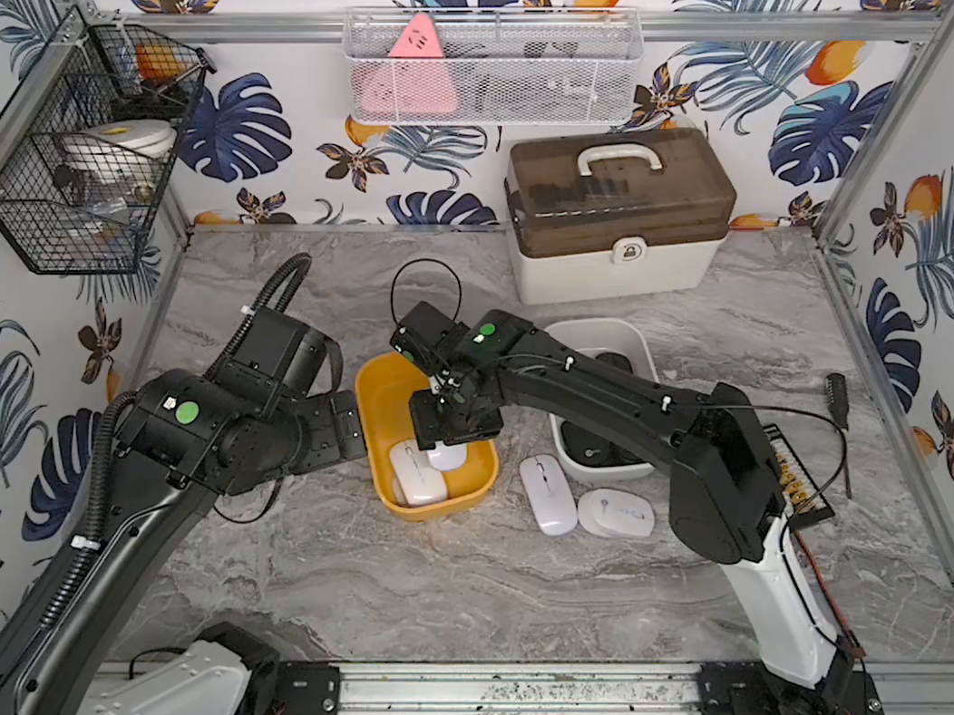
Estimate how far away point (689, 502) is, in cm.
53.3
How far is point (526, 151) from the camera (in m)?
1.027
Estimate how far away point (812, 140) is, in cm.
112.0
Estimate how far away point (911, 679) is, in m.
0.794
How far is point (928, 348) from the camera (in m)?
1.004
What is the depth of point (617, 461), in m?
0.915
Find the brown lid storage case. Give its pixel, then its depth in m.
(644, 209), 0.968 m
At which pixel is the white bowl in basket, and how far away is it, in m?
(154, 139), 0.837 m
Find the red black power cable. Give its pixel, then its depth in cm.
(857, 645), 79.7 cm
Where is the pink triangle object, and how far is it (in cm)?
(415, 82), 88.7 cm
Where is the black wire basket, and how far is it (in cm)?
(78, 165), 82.1 cm
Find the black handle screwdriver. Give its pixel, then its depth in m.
(838, 382), 1.004 m
